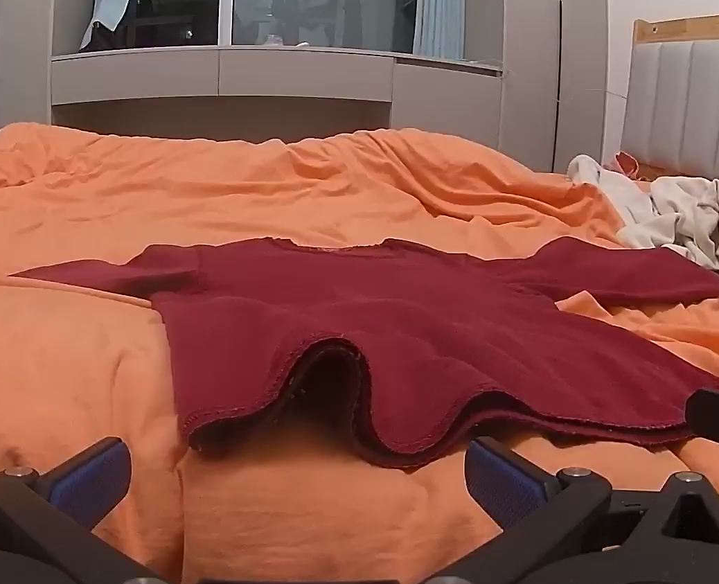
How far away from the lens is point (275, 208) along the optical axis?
93.4 centimetres

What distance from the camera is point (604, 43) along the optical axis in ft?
6.499

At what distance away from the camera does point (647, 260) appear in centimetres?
63.6

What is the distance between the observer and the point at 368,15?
2.600 m

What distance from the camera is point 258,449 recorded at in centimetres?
19.0

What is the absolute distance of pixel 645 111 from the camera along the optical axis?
4.877 ft

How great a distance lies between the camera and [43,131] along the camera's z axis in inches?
47.46

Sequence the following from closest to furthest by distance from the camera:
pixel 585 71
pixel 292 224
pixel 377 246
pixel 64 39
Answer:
1. pixel 377 246
2. pixel 292 224
3. pixel 64 39
4. pixel 585 71

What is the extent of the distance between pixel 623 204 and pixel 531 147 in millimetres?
1198

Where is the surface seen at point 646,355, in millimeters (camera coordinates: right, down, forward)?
(207, 42, 329)

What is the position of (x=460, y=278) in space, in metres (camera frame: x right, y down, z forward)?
(0.110, -0.015, 0.556)

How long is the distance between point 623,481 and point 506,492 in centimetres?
11.6

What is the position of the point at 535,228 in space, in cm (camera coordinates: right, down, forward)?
(33.5, -12.2, 94.3)

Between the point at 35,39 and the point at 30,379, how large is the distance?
2.067m

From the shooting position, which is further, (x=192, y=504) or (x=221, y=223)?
(x=221, y=223)

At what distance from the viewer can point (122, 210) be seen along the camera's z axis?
881mm

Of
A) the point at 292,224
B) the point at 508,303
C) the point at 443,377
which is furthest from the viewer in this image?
the point at 292,224

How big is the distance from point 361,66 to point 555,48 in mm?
875

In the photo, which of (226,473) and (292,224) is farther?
(292,224)

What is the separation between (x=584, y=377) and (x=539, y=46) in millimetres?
2110

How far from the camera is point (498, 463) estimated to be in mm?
122

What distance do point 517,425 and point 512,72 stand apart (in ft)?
6.894

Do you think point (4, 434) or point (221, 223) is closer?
point (4, 434)
